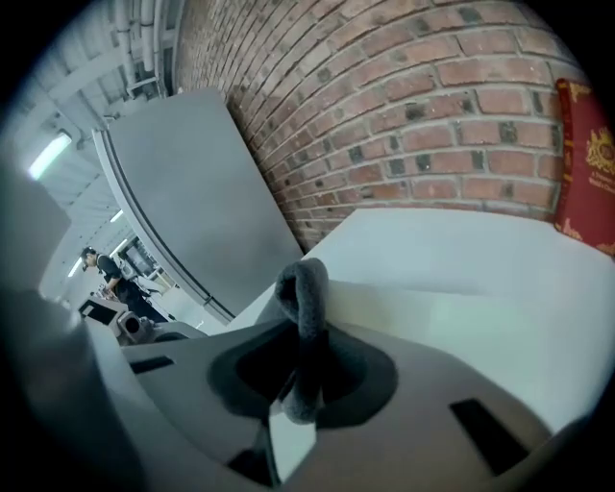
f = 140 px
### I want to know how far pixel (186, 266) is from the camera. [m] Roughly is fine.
Roughly 0.45 meters from the viewpoint.

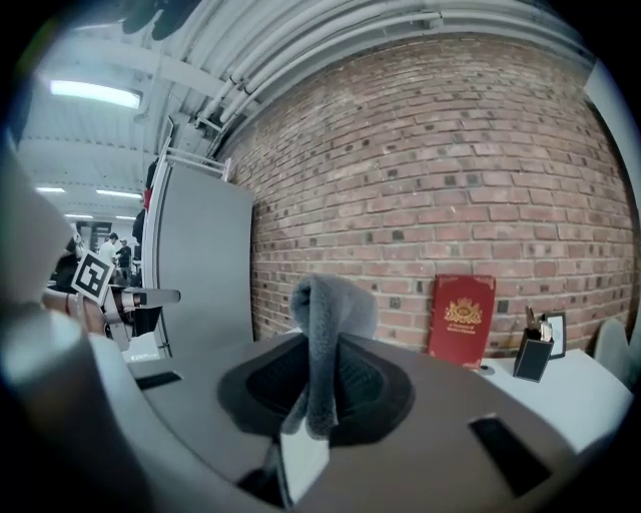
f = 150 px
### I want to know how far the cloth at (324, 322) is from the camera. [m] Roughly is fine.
Roughly 0.09 meters from the viewpoint.

